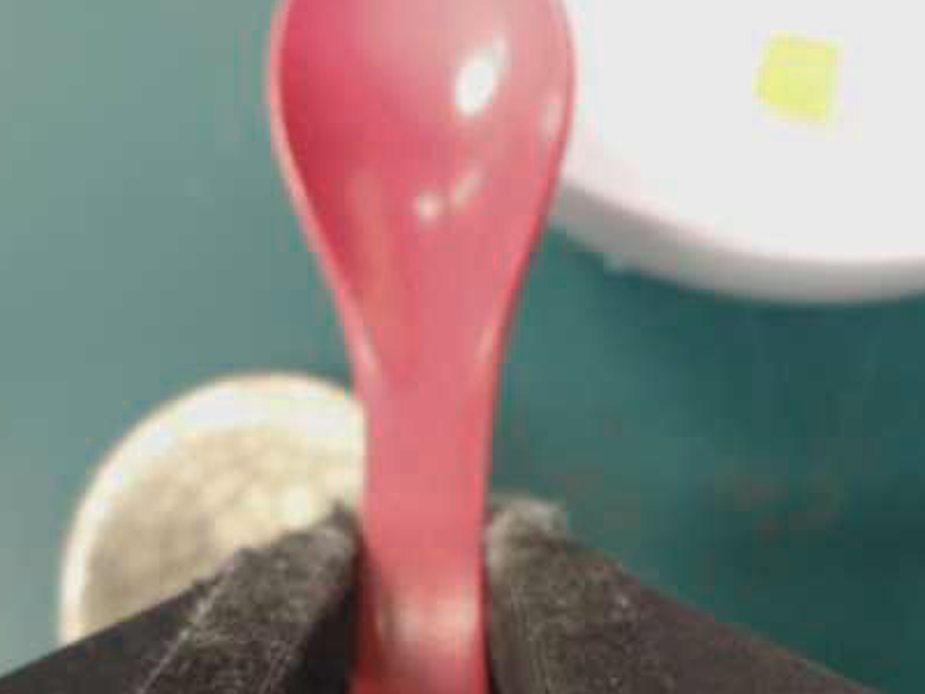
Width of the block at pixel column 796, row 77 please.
14 mm
